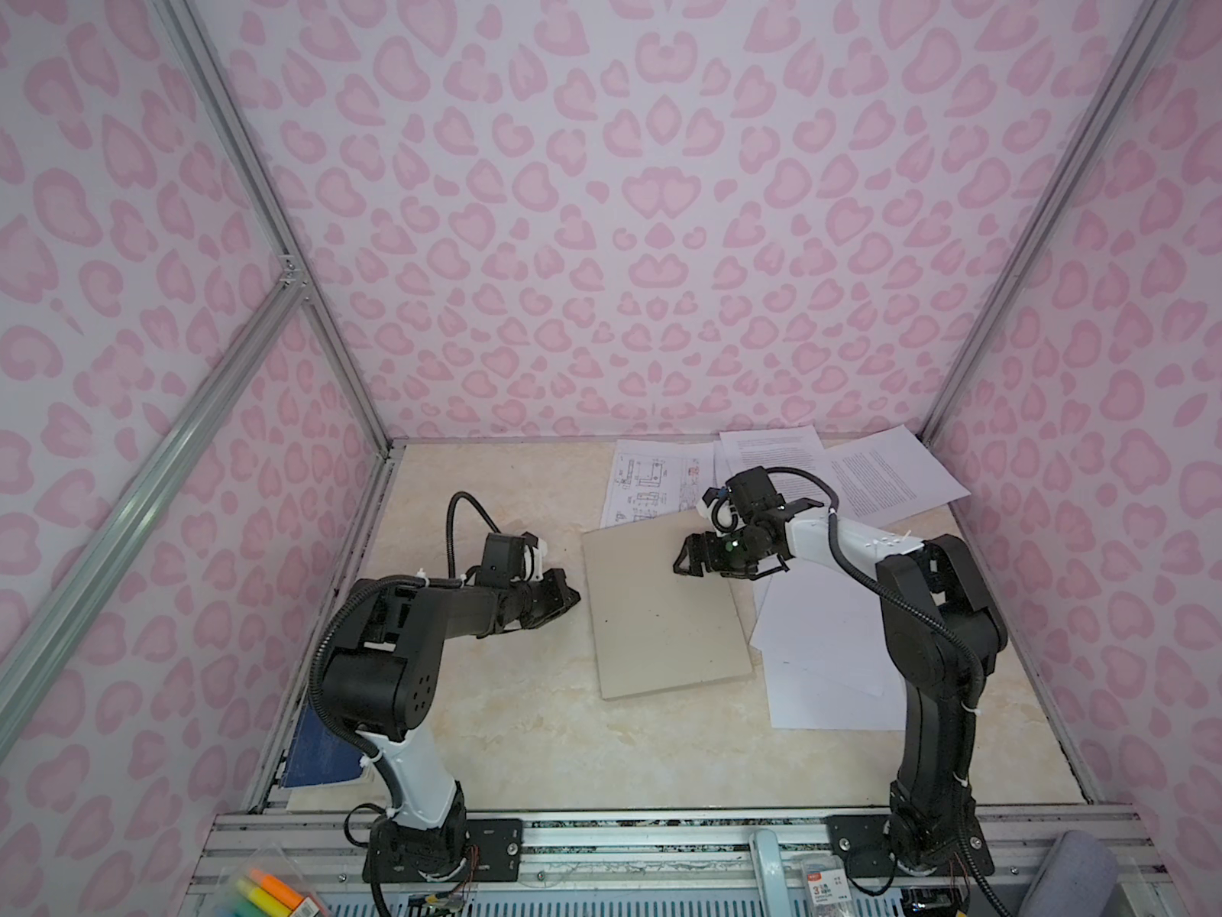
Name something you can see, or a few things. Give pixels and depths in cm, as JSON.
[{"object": "right printed text sheet", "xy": [889, 475], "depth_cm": 117.0}, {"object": "grey foam roll", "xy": [1080, 873], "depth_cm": 70.0}, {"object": "aluminium base rail", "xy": [602, 861], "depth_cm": 74.0}, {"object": "diagonal aluminium frame bar", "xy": [45, 627], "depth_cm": 53.3}]
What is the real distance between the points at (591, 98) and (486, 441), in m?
0.684
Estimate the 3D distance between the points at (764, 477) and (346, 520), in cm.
82.5
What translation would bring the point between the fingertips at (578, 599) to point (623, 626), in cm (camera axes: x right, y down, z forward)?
7.8, 3.4, -5.7
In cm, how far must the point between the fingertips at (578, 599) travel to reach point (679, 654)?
19.7
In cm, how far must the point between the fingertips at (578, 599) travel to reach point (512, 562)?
20.1
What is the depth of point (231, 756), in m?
0.810
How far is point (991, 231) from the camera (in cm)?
92.5
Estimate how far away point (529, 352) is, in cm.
110.2
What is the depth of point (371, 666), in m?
0.499
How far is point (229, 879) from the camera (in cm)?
72.5
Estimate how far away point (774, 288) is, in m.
1.007
